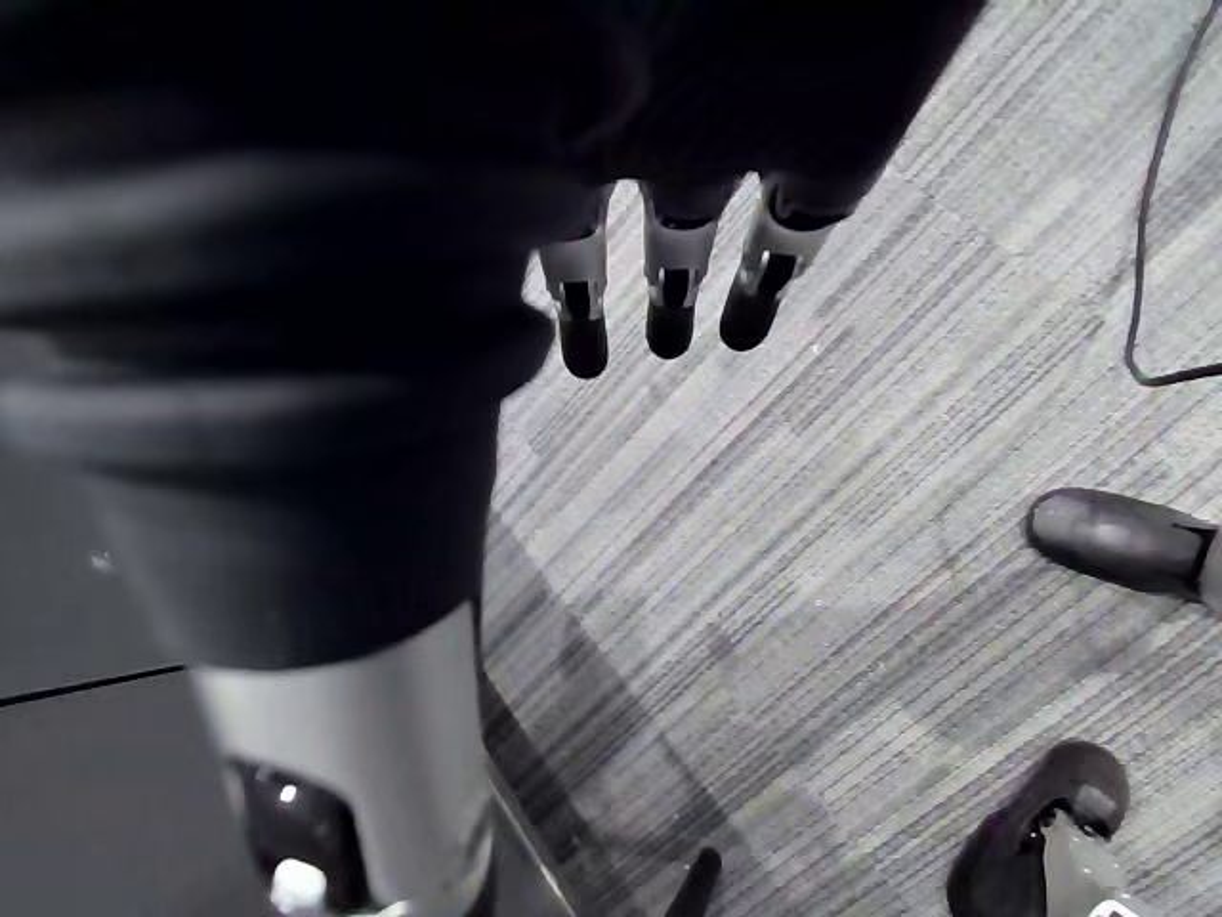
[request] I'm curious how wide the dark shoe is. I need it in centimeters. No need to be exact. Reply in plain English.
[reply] Close to 7 centimetres.
